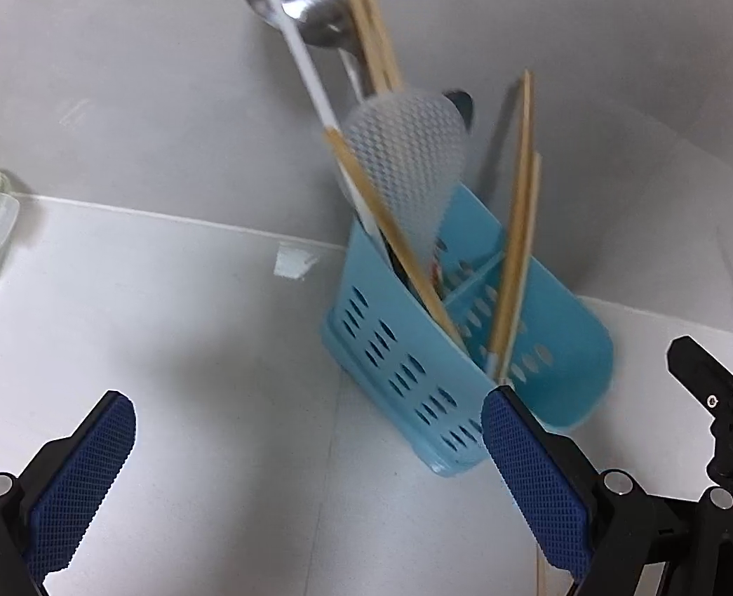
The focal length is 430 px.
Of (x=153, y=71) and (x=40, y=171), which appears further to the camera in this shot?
(x=40, y=171)

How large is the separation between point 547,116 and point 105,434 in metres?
0.279

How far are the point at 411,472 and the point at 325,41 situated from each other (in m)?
0.268

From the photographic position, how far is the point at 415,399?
0.843 feet

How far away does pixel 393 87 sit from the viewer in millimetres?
174

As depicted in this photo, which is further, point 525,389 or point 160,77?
point 525,389

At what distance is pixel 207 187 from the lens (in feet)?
1.035

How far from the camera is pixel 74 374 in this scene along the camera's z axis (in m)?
0.261

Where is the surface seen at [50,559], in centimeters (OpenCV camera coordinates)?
(-5.6, 5.1, 5.3)

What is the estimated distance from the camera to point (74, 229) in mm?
319

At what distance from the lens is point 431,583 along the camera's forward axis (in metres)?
0.249

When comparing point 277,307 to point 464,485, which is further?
point 277,307

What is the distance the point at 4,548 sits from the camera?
42 millimetres

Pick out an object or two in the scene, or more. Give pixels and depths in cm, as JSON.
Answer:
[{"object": "white dimpled rice paddle", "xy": [405, 155], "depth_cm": 19.1}, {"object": "pale grey wall", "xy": [170, 99], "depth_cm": 24.3}, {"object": "blue utensil caddy", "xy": [409, 373], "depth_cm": 24.9}]

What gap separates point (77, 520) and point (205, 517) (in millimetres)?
203

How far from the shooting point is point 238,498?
0.252 meters

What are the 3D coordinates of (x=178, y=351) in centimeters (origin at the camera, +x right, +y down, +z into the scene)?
(-13.6, 4.0, 29.2)

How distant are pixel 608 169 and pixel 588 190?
2.5 cm
